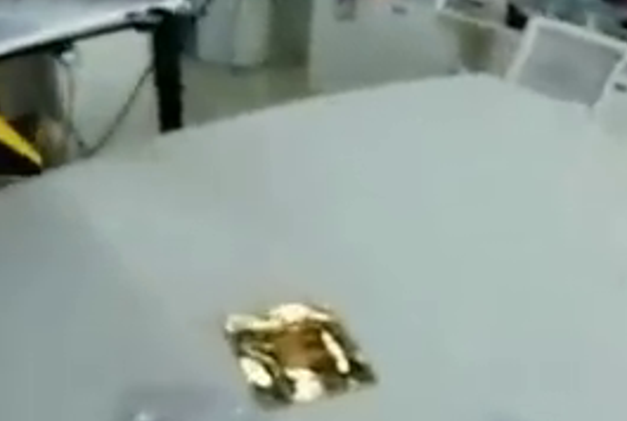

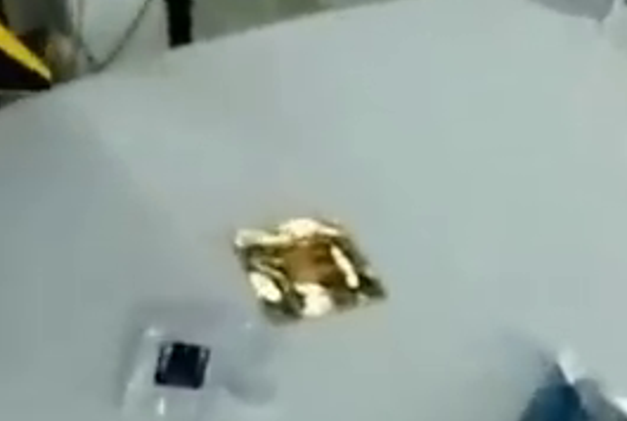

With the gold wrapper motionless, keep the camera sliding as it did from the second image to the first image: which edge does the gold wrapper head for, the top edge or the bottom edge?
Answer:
the bottom edge
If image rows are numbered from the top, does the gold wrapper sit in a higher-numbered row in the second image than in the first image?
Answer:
no
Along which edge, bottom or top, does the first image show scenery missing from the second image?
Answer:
top
